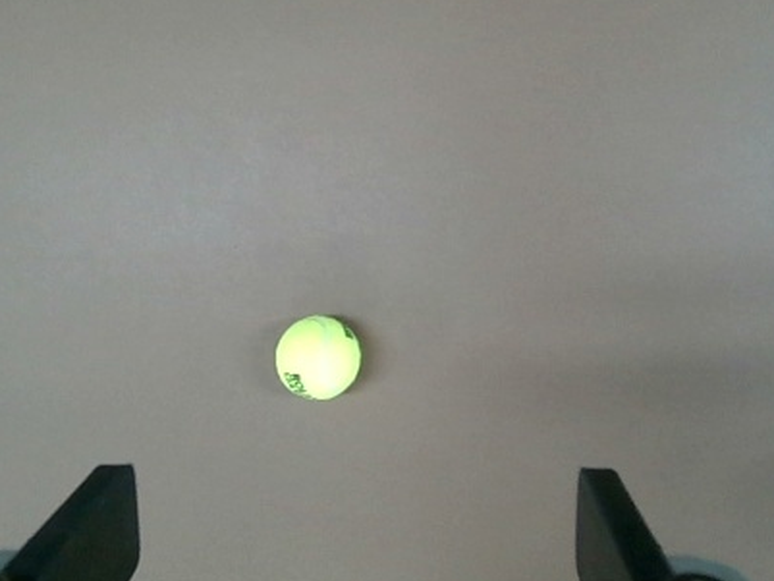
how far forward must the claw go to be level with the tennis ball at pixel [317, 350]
41.7cm.
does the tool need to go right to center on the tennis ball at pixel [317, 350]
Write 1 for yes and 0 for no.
0
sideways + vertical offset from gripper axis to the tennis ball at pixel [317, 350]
Left 5.8cm, then down 7.0cm.
